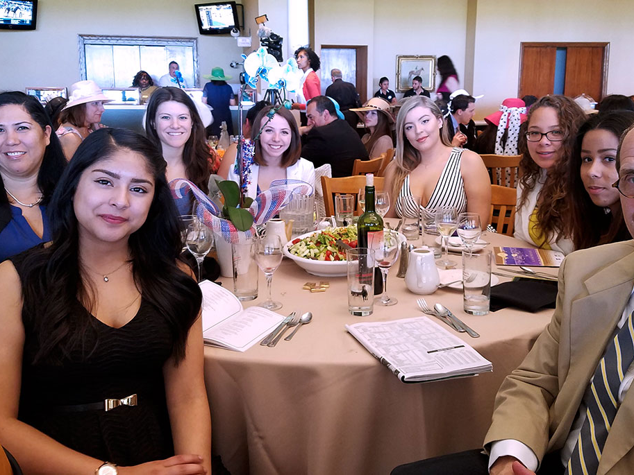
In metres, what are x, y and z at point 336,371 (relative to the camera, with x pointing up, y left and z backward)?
(-0.35, -0.05, -1.60)

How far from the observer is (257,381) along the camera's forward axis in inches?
64.5

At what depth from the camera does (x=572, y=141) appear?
7.11 feet

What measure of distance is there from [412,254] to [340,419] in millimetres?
662

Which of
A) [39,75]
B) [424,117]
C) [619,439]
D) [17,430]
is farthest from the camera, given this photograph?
[39,75]

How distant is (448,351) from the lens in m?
1.63

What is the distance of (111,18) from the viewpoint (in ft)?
43.1

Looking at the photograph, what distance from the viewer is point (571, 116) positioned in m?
2.92

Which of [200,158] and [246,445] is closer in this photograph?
[246,445]

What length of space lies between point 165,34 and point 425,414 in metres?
13.1

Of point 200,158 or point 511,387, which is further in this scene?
point 200,158

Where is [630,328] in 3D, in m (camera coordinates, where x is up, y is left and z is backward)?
(-0.19, -0.66, -1.27)

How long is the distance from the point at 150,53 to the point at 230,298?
12.6 metres

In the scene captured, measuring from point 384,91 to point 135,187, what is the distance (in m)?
10.9

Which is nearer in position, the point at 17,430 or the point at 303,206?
the point at 17,430

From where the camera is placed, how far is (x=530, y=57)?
13.1 meters

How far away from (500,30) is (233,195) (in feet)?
39.8

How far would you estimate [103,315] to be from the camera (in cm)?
160

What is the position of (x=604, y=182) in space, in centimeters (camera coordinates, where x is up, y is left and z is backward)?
(18, -95, -200)

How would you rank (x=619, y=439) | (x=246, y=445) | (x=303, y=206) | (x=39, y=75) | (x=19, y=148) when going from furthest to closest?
1. (x=39, y=75)
2. (x=303, y=206)
3. (x=19, y=148)
4. (x=246, y=445)
5. (x=619, y=439)

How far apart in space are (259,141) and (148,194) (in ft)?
7.02

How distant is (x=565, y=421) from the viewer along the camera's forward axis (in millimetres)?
1375

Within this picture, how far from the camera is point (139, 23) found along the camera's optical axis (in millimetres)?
13218
